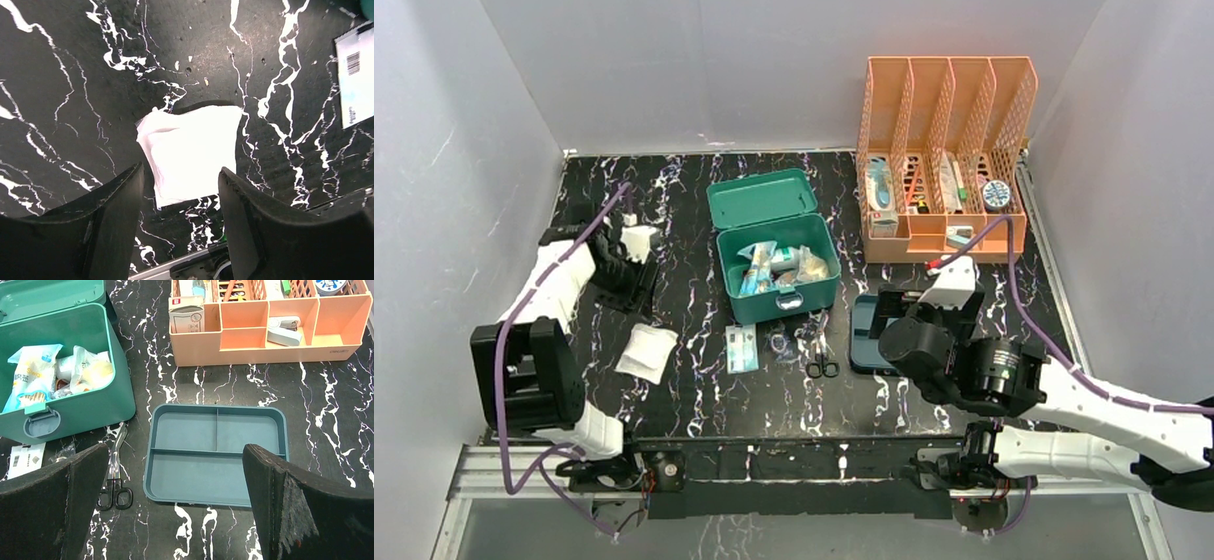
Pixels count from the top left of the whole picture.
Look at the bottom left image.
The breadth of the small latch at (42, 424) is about 4.7 centimetres.
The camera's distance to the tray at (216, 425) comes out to 39.6 centimetres.
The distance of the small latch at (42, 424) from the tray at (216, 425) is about 26.0 centimetres.
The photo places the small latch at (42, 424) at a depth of 29.9 centimetres.
